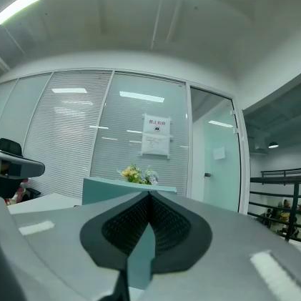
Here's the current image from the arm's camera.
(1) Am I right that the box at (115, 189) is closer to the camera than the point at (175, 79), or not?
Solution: yes
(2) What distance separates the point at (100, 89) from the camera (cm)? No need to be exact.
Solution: Roughly 119 centimetres from the viewpoint.
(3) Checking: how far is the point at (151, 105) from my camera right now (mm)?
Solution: 1242 millimetres, roughly.
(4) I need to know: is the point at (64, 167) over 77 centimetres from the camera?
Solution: yes
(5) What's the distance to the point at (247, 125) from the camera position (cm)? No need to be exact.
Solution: About 298 centimetres.
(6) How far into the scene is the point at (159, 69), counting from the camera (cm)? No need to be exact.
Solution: Close to 132 centimetres.
